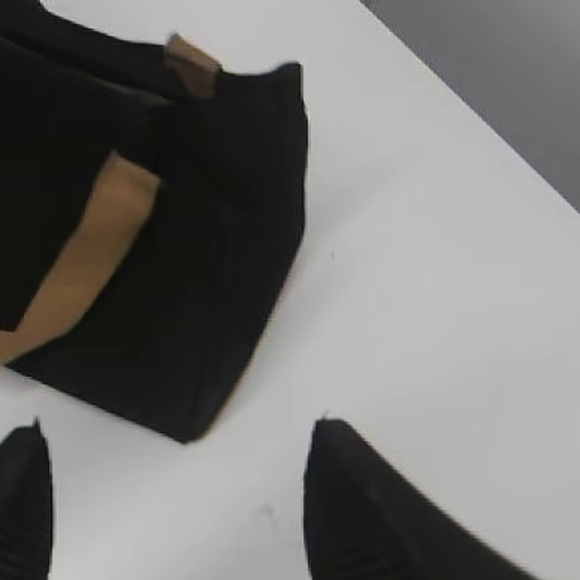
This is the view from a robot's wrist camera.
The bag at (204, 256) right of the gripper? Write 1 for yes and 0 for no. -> 1
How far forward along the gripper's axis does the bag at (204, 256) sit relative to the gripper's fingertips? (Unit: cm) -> 22.8
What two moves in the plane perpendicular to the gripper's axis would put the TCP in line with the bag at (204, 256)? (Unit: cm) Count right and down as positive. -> [1.4, 3.7]
